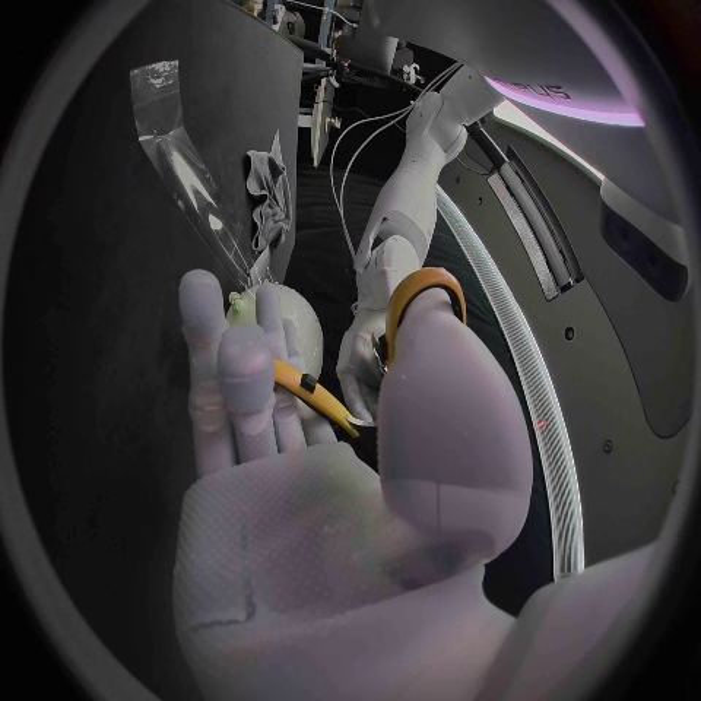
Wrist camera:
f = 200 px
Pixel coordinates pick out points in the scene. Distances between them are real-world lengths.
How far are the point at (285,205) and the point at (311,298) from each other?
It comes to 22 inches.
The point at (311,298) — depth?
I'd say 41 inches.
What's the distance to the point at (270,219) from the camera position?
It's roughly 16 inches from the lens.
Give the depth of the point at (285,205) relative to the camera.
It's 19 inches away.
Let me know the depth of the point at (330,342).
It's about 37 inches away.
